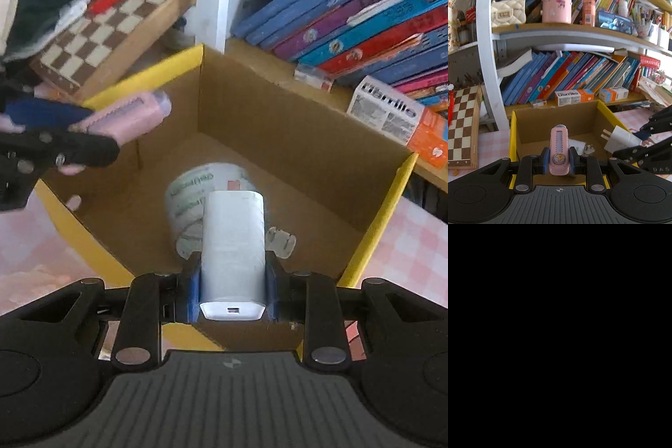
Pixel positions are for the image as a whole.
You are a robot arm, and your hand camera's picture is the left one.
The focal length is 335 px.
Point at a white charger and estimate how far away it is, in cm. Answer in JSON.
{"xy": [233, 244], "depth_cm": 12.3}
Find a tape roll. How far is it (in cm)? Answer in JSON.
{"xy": [192, 191], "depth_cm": 24.8}
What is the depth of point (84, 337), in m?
0.07
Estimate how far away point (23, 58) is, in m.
0.43
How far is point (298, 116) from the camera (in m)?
0.30
